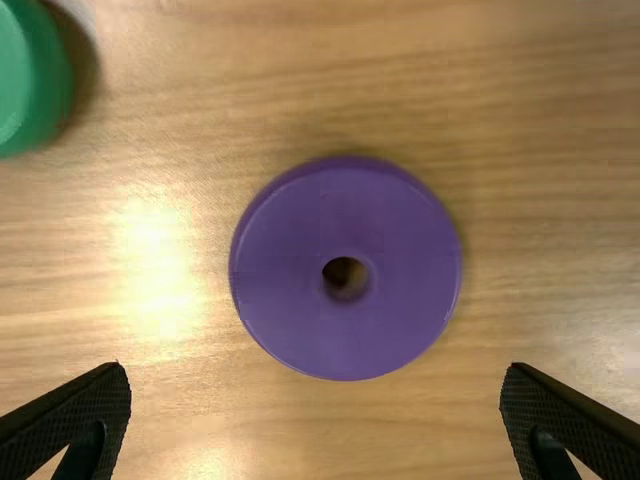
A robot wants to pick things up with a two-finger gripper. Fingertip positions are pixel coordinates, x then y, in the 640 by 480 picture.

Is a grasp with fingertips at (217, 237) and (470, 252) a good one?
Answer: Yes

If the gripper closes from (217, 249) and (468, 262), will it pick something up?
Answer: Yes

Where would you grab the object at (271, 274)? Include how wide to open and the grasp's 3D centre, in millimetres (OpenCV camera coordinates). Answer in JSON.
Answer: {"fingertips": [[220, 278], [469, 245]], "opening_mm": 90, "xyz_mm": [10, 7, 139]}

